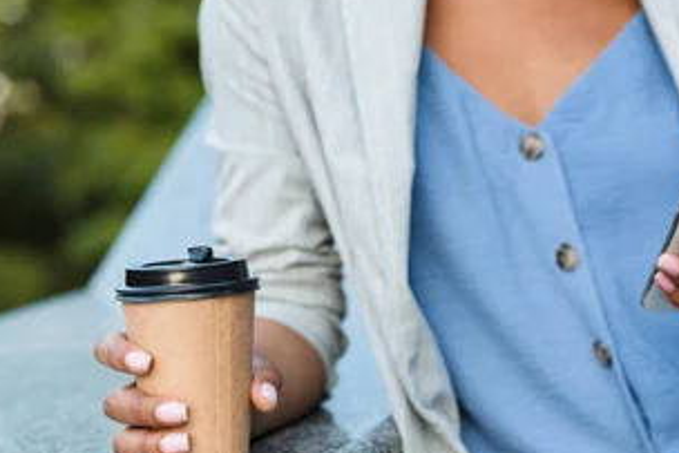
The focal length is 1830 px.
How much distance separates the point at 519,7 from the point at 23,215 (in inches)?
655

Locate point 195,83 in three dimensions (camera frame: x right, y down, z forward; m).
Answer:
(-1.09, -1.08, 13.96)

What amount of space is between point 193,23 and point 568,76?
39.7 feet

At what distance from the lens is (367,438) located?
196 cm

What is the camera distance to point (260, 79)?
6.74ft

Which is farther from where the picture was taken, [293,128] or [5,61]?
[5,61]

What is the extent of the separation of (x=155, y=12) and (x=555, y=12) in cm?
1158

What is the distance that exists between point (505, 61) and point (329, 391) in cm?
45

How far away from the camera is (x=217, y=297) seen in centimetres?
154

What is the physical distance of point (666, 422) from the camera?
1.97m

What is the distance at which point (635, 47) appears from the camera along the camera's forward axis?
2068 mm

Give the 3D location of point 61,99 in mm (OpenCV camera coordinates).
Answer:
(-2763, -1267, 18388)

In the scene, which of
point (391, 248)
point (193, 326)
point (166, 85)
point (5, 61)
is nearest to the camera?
point (193, 326)

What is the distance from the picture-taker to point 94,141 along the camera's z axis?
595 inches

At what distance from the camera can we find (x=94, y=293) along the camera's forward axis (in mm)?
4240

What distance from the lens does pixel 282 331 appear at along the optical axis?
2.02 m

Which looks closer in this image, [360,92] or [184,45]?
[360,92]

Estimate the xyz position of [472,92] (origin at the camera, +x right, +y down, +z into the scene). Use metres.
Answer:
(0.15, -0.15, 2.05)

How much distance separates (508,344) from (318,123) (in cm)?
32

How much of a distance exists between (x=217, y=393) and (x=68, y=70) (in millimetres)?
13892

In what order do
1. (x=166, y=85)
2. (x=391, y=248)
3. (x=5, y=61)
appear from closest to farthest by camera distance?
(x=391, y=248) < (x=166, y=85) < (x=5, y=61)

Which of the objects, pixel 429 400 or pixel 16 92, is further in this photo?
pixel 16 92

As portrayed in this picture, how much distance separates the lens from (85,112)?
59.4ft
